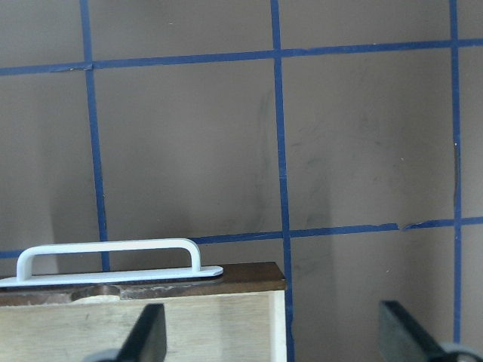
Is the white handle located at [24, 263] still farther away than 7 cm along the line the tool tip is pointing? Yes.
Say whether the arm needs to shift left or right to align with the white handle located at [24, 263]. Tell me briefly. Looks like left.
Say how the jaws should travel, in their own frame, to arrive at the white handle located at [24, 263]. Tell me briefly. Go 21.3 cm left, 3.2 cm down and 15.7 cm forward.
